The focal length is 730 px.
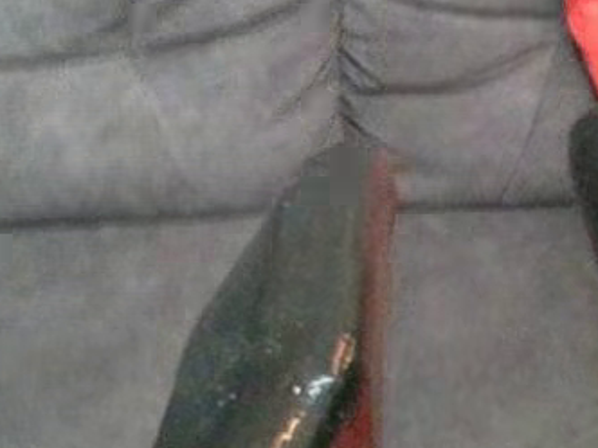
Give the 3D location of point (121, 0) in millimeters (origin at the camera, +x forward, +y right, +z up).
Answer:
(472, -112, 144)

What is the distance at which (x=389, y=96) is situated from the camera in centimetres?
49.4

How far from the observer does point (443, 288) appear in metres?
0.466

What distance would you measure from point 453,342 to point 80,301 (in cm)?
23.4

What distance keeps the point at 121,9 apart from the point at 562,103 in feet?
0.962

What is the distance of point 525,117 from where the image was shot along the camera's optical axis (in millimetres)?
472

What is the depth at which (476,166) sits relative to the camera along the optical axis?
0.496m

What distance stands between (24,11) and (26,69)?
3.8 centimetres

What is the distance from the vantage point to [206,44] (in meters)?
0.485

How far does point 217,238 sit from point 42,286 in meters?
0.114

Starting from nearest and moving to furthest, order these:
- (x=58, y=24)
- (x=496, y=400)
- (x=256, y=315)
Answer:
(x=256, y=315), (x=496, y=400), (x=58, y=24)

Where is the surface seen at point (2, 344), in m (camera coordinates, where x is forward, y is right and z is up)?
(0.464, -0.174, -0.070)

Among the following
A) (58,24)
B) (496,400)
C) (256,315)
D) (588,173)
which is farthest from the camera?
(58,24)

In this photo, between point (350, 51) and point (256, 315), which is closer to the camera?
point (256, 315)

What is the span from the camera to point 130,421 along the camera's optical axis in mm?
411

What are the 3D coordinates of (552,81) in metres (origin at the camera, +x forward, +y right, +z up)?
(0.457, 0.166, 0.093)

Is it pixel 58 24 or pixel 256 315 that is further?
pixel 58 24

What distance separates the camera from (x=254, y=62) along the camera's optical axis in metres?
0.490

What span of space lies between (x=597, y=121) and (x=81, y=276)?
0.451 metres

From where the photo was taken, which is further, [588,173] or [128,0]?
[128,0]

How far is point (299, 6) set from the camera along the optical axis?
18.75 inches

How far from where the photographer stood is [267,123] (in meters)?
0.506

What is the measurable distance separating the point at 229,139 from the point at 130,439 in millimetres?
204
